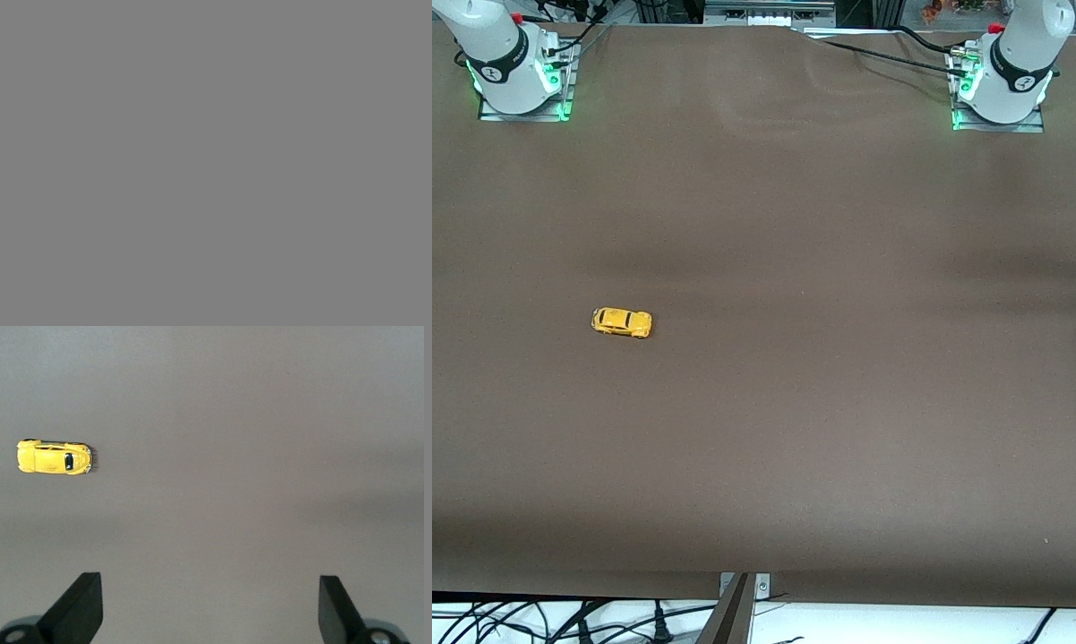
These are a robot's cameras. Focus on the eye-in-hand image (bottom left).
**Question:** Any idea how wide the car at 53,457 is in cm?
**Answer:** around 4.6 cm

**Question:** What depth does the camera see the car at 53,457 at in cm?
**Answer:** around 52.4 cm

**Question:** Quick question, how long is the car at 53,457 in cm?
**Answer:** around 10.8 cm

